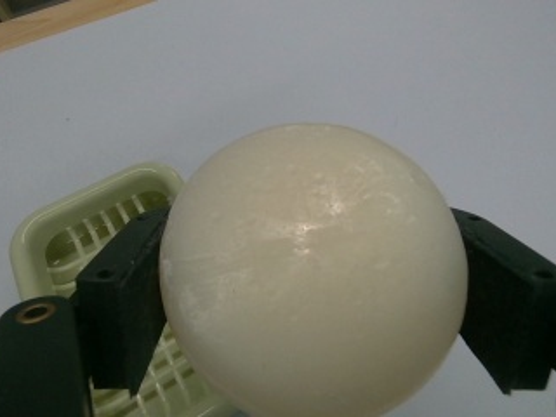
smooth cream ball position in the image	x=311, y=270
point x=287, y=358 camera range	65 mm.
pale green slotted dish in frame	Yes.
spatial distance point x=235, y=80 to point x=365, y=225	214 mm.
